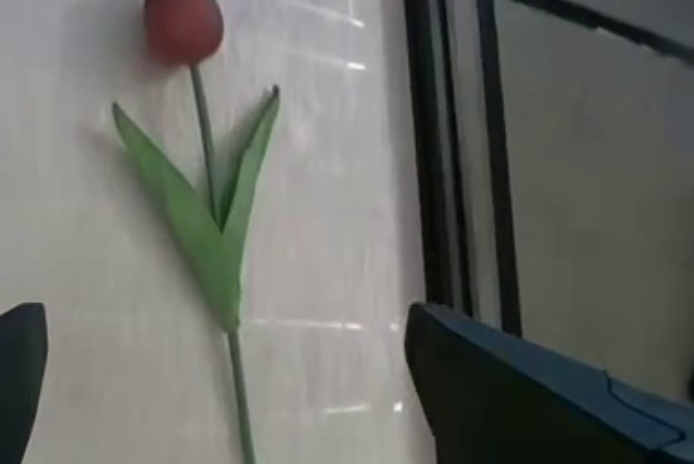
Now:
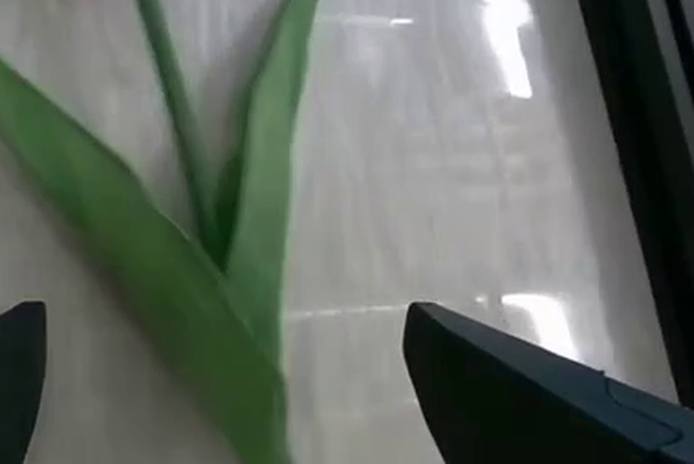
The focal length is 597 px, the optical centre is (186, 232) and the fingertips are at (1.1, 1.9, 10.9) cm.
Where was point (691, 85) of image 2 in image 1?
[456, 175]
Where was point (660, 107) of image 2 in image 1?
[439, 185]
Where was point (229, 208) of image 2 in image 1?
[230, 209]
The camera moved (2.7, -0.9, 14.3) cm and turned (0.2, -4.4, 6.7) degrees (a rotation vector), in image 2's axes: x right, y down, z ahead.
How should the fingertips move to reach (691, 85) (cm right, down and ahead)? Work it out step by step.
In image 1: (456, 175)
Lens distortion: small
Corrected for the turn = (456, 175) rotated by (-0.2, 4.4, -6.7) degrees = (504, 140)
Disparity in x = 504 - 691 = -187 px
Pixels from centre = 504 - 186 = 318 px
Depth = (focal length * move right - pixels from centre * move ahead) / disparity = (597 * 2.7 - 318 * 14.3) / (-187) = (1611.9 - 4547.4) / (-187) = -2935.5 / (-187) = 15.7 cm
Right of the camera: about 13.5 cm
Down from the camera: about -3.9 cm
Offset = (right, down, depth) - fingertips = (13.5, -3.9, 15.7) - (1.1, 1.9, 10.9) = (12.4, -5.8, 4.8) cm
Would closing now pinch that exact spot? no
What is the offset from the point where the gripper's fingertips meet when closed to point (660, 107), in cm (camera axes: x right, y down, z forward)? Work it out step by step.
In image 1: (439, 185)
Lens distortion: small
Corrected for the turn = (439, 185) rotated by (-0.2, 4.4, -6.7) degrees = (487, 152)
Disparity in x = 487 - 660 = -173 px
Pixels from centre = 487 - 186 = 301 px
Depth = (focal length * move right - pixels from centre * move ahead) / disparity = (597 * 2.7 - 301 * 14.3) / (-173) = (1611.9 - 4304.3) / (-173) = -2692.4 / (-173) = 15.6 cm
Right of the camera: about 12.6 cm
Down from the camera: about -3.3 cm
Offset = (right, down, depth) - fingertips = (12.6, -3.3, 15.6) - (1.1, 1.9, 10.9) = (11.5, -5.2, 4.7) cm
Would closing now pinch that exact spot? no
